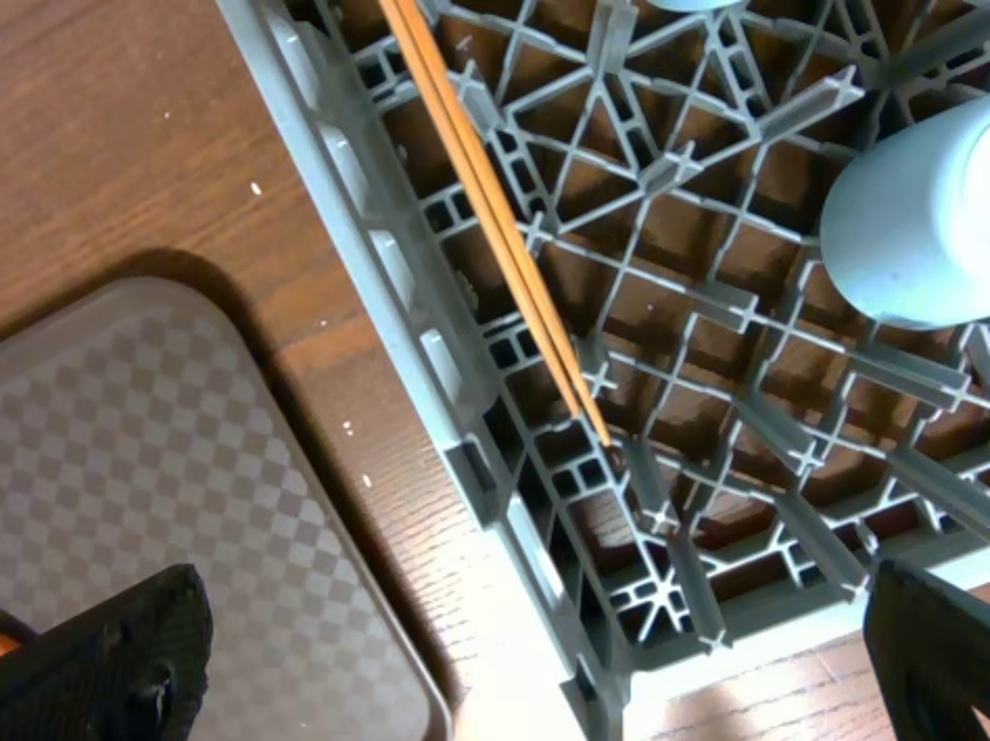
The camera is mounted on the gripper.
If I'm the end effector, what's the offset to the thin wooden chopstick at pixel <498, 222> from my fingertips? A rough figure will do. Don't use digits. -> One centimetre left, one centimetre up and twenty-one centimetres forward
